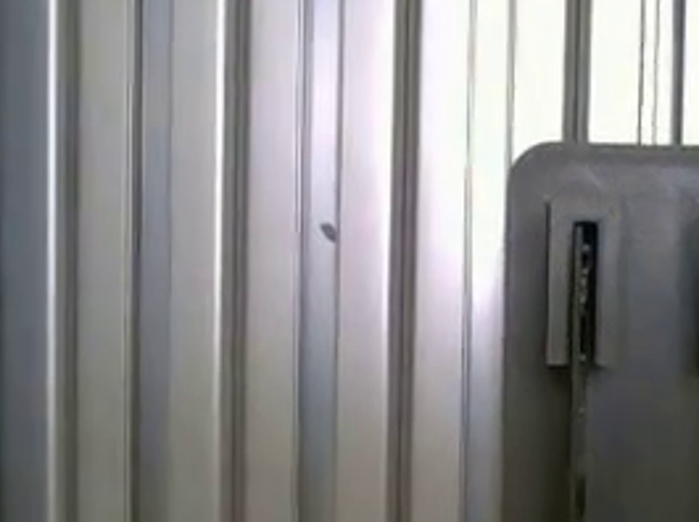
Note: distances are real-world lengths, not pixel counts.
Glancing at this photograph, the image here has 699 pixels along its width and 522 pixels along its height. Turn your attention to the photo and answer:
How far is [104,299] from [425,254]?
3.06 inches

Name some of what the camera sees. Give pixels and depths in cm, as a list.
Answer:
- ribbed aluminium table (212, 367): 25.6 cm

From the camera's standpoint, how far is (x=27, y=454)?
262 millimetres

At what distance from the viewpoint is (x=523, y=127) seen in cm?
24.6

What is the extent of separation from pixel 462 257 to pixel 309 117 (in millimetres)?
50

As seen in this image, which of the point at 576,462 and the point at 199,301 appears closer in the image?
the point at 576,462

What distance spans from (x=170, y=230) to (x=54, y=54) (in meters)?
0.050

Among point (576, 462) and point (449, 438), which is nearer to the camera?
point (576, 462)

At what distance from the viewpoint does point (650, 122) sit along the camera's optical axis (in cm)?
24.2

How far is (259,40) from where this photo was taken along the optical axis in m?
0.258

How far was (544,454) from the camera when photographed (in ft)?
0.772

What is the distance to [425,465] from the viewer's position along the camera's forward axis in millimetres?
247

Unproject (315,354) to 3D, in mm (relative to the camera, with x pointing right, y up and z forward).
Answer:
(-8, -23, 255)

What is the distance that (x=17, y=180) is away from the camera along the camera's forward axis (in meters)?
0.265

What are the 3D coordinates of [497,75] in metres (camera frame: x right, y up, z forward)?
(0.035, 0.044, 0.249)

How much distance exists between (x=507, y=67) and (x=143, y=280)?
10.1 centimetres

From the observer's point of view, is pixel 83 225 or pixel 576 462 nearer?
pixel 576 462

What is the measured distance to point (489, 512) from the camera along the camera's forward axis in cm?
24.4
